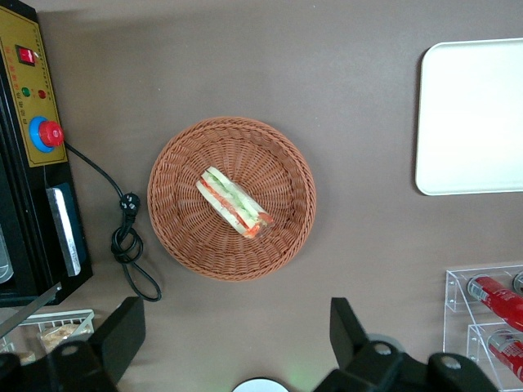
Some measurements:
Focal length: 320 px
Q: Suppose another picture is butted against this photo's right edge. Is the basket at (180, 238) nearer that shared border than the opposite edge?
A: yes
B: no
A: B: no
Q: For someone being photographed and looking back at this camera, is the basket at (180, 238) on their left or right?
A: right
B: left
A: A: right
